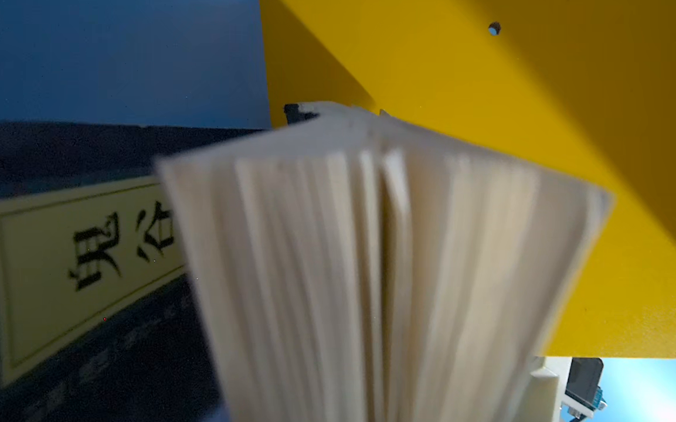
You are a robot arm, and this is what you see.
[request] what is distance of the point at (421, 112) to the camera
(Unit: inches) Leave out the unit.
[reply] 8.2
[request] Estimate the real-world distance between the point at (460, 17) and the point at (645, 264). (Unit: inches) Leave out the unit.
[reply] 5.9
[request] Of the two, the point at (645, 264) and the point at (60, 381), which one is farther back?
[reply] point at (645, 264)
[request] Estimate the distance from the camera to the point at (610, 299). (Unit: inches) Leave out the unit.
[reply] 8.0
[request] Given 6 in, is the point at (464, 85) nearer the camera than that? Yes or no?
[reply] No
[request] From this vantage point, how far off is the point at (460, 17)? (Unit: inches) Leave out the unit.
[reply] 7.7
